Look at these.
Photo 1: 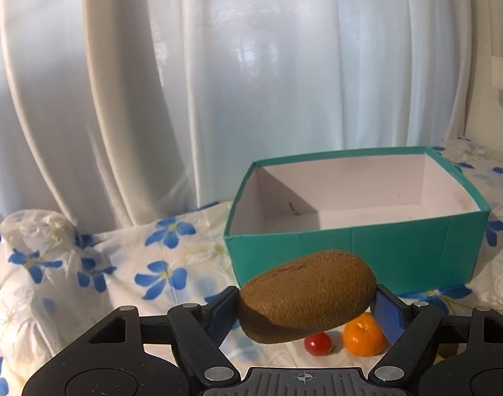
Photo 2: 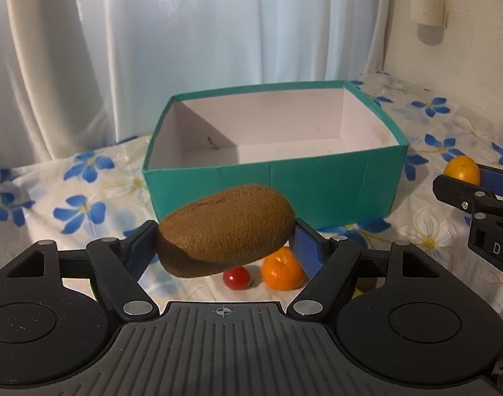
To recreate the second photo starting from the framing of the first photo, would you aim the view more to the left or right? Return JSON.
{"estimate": "right"}

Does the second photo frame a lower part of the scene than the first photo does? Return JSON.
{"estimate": "yes"}

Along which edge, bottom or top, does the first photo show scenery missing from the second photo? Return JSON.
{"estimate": "top"}

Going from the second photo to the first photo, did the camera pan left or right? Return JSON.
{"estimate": "left"}

